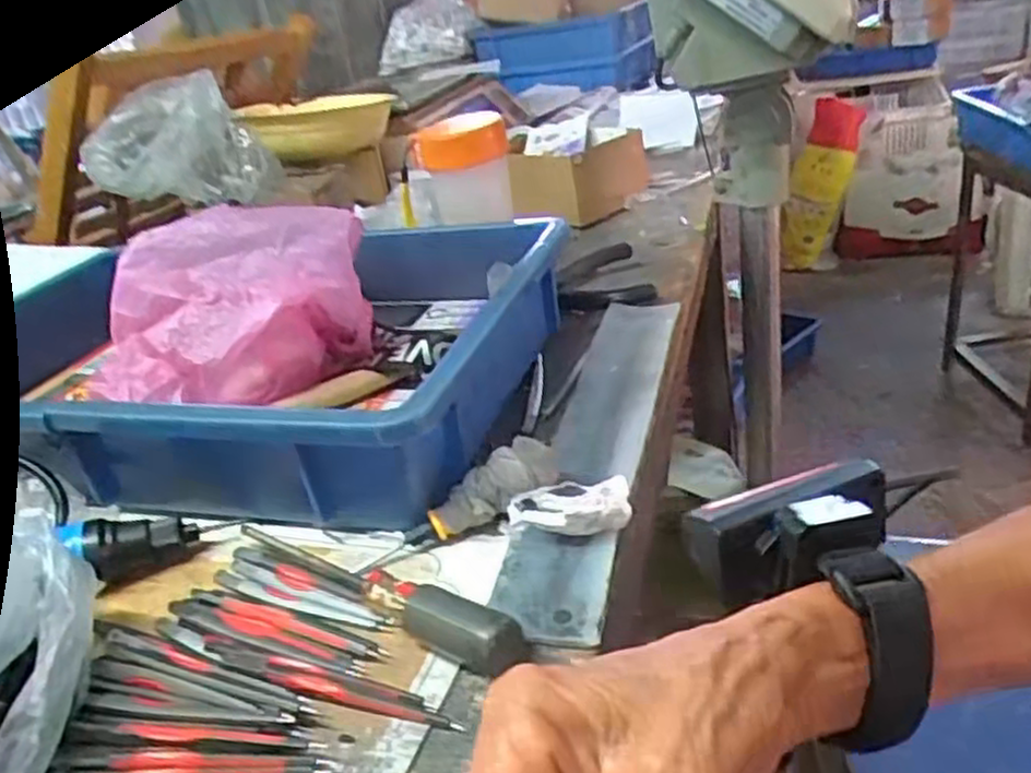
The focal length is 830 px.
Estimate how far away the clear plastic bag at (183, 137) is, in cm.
86.5
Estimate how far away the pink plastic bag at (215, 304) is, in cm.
55.0
